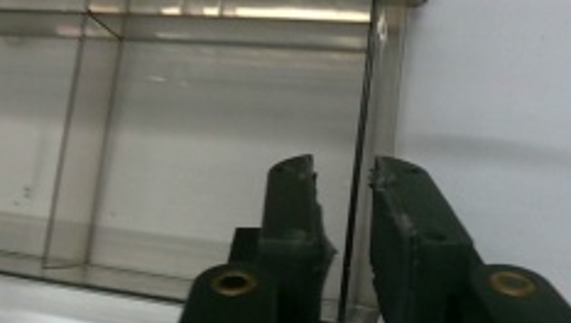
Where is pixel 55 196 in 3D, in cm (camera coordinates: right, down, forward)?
(-6.4, 1.0, 15.0)

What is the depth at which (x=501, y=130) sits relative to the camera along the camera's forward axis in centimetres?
12.8

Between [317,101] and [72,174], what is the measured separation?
7.2 centimetres

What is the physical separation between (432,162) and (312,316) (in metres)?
0.07

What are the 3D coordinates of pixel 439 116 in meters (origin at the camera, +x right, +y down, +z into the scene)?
(0.038, -0.011, 0.132)

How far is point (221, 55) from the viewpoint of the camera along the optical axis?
14.7cm

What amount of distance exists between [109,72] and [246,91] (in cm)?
4.2

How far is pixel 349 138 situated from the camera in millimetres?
135

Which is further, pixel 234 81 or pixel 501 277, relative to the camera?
pixel 234 81

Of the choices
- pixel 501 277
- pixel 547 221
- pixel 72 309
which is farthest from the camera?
pixel 72 309

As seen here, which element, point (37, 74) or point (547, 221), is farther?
point (37, 74)

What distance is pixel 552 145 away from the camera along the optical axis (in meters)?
0.12

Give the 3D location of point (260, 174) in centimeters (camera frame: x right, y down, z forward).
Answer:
(-0.6, 0.4, 13.9)

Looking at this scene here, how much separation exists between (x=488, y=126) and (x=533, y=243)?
0.03m

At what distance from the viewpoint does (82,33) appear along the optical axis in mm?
158

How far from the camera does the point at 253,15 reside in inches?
5.78

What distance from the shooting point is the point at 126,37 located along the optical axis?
0.15 metres

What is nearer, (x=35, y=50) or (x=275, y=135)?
(x=275, y=135)

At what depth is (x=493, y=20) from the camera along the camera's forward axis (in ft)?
0.44

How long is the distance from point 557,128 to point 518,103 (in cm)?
1.1

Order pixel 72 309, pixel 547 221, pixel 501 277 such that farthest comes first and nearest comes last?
1. pixel 72 309
2. pixel 547 221
3. pixel 501 277

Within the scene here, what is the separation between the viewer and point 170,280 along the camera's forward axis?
5.45 inches

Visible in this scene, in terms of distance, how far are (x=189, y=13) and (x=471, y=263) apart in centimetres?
11.1
